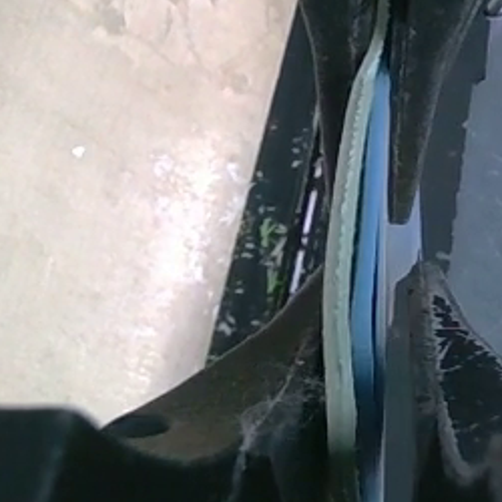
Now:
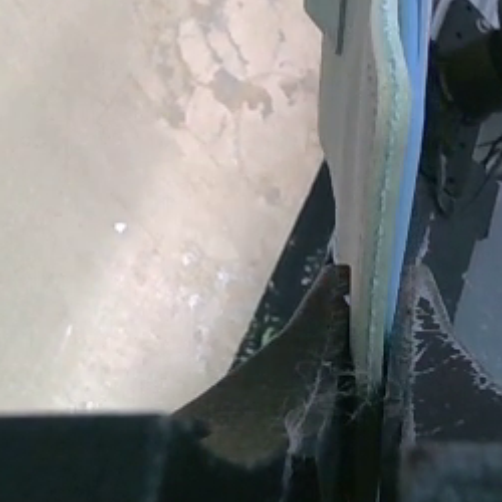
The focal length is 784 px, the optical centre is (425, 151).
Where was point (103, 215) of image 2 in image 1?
[57, 143]
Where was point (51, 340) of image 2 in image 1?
[31, 279]
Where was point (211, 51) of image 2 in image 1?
out of view
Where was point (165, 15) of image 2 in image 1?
out of view
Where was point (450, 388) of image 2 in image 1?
on the gripper
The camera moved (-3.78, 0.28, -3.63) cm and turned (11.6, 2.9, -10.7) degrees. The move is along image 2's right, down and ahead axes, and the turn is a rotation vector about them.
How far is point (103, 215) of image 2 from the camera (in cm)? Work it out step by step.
In image 1: (57, 143)
Lens distortion: small
Corrected for the turn = (57, 143) rotated by (-11.6, -2.9, 10.7) degrees = (-3, 229)
Parallax in x = -3 − 103 = -106 px
Pixels from centre = -3 − 425 = -428 px
Depth = (focal length × move right − pixels from centre × move ahead) / parallax = (784 × (-3.78) − (-428) × (-3.63)) / (-106) = (-2963.52 − 1553.64) / (-106) = -4517.16 / (-106) = 42.6 cm
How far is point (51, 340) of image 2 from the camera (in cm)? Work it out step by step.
In image 1: (31, 279)
Lens distortion: small
Corrected for the turn = (31, 279) rotated by (-11.6, -2.9, 10.7) degrees = (-74, 368)
Parallax in x = -74 − 51 = -125 px
Pixels from centre = -74 − 425 = -499 px
Depth = (focal length × move right − pixels from centre × move ahead) / parallax = (784 × (-3.78) − (-499) × (-3.63)) / (-125) = (-2963.52 − 1811.37) / (-125) = -4774.89 / (-125) = 38.2 cm
